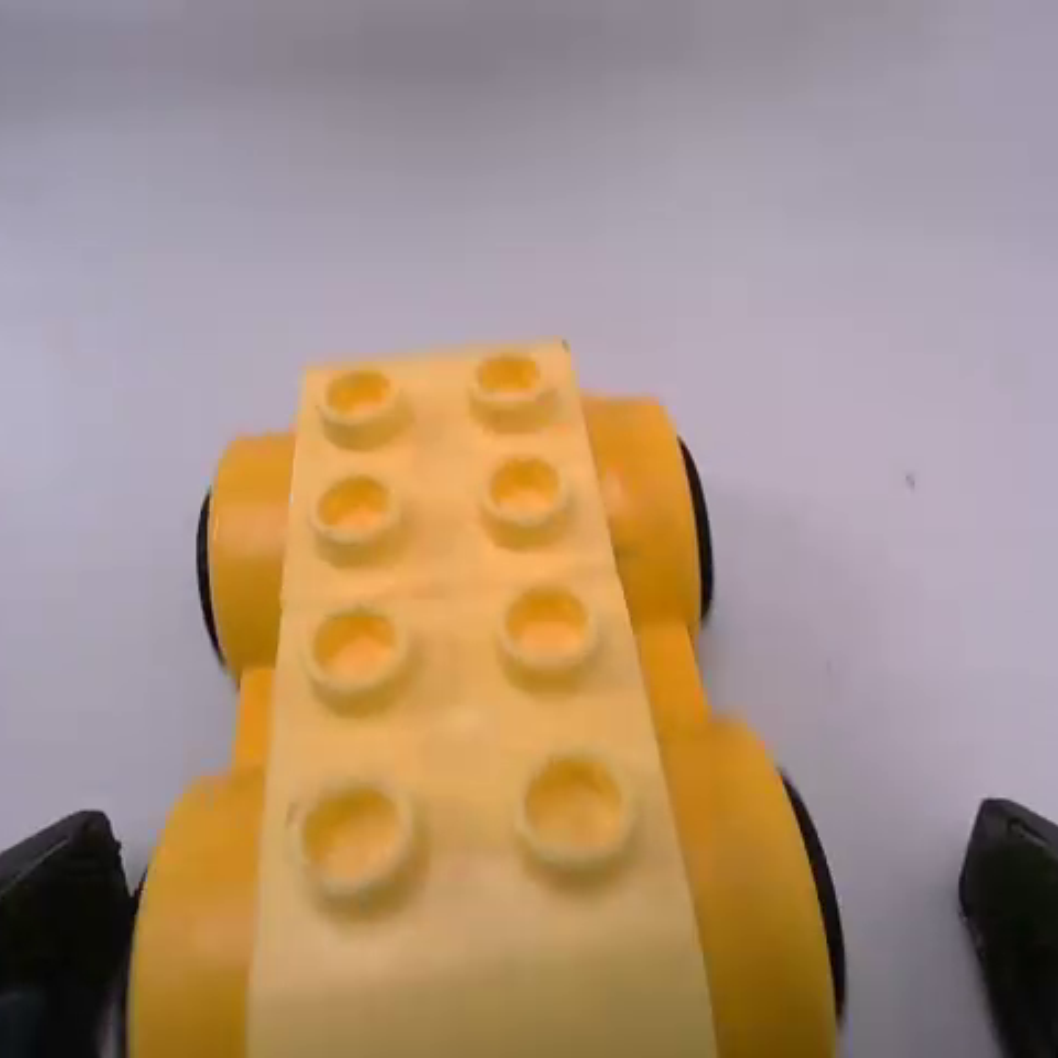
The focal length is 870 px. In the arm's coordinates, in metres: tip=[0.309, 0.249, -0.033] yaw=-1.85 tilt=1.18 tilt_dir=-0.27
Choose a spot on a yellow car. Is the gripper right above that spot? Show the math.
Yellow car: at (472, 951)
Going straight down, the gripper lands at: (544, 856)
Offset right in the picture ≈ -0.004 m
Offset up in the picture ≈ -0.018 m
Picture right, in the arm's axes = (cos(yaw), sin(yaw)) = (cos(-1.85), sin(-1.85)) = (-0.276, -0.961)
Picture up, in the arm's axes = (-sin(yaw), cos(yaw)) = (0.961, -0.276)
Move = offset right × picture right + offset up × picture up = -0.004 × (-0.276, -0.961) + (-0.018) × (0.961, -0.276) = (-0.016, 0.009) m
New position = tip + move = (0.309, 0.249) + (-0.016, 0.009) = (0.293, 0.258) m
Length of the move = √((-0.016)² + 0.009²) = 0.018 m
Lined up (within 0.02 m)? 0.018 < 0.02, so yes
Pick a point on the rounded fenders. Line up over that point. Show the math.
Rounded fenders: at (754, 871)
Going straight down, the gripper lands at: (544, 856)
Offset right in the picture ≈ 0.018 m
Offset up in the picture ≈ -0.011 m
Picture right, in the arm's axes = (cos(yaw), sin(yaw)) = (cos(-1.85), sin(-1.85)) = (-0.276, -0.961)
Picture up, in the arm's axes = (-sin(yaw), cos(yaw)) = (0.961, -0.276)
Move = offset right × picture right + offset up × picture up = 0.018 × (-0.276, -0.961) + (-0.011) × (0.961, -0.276) = (-0.016, -0.014) m
New position = tip + move = (0.309, 0.249) + (-0.016, -0.014) = (0.293, 0.235) m
Length of the move = √((-0.016)² + (-0.014)²) = 0.021 m
Lined up already (within 0.02 m)? 0.021 ≥ 0.02, so no
